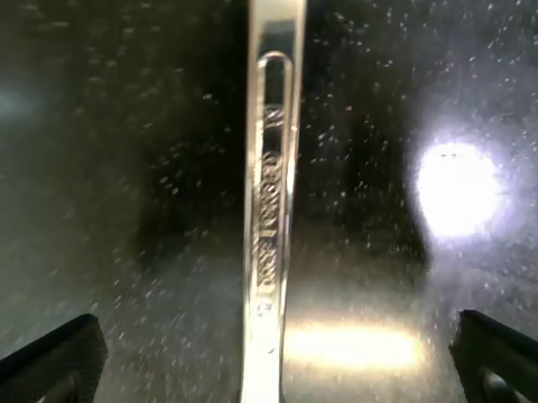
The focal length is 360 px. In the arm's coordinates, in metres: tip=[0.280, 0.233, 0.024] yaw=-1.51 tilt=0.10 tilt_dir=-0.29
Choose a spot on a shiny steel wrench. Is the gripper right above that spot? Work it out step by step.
Shiny steel wrench: at (270, 168)
Where the gripper would land: (271, 292)
Error right in the picture: about 0.000 m
Error up in the picture: about 0.041 m
Picture right, in the arm's axes = (cos(yaw), sin(yaw)) = (cos(-1.51), sin(-1.51)) = (0.061, -0.998)
Picture up, in the arm's axes = (-sin(yaw), cos(yaw)) = (0.998, 0.061)
Move = error right * picture right + error up * picture up = 0.000 * (0.061, -0.998) + 0.041 * (0.998, 0.061) = (0.041, 0.003) m
Target = tip + move = (0.280, 0.233) + (0.041, 0.003) = (0.321, 0.236) m
Distance to move = sqrt(0.041^2 + 0.003^2) = 0.041 m
Lined up (within 0.02 m)? 0.041 >= 0.02, so no
